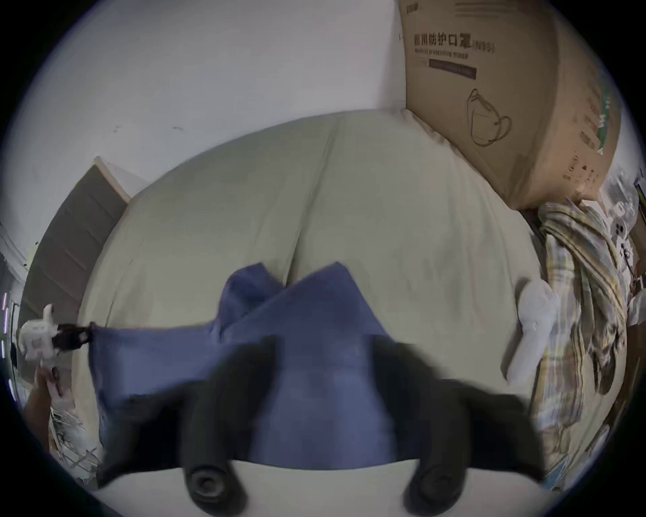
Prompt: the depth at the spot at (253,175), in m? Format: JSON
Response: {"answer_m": 0.38}

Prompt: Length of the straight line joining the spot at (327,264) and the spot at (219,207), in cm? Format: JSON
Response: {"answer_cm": 27}

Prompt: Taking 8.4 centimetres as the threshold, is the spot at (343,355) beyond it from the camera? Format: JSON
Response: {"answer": true}

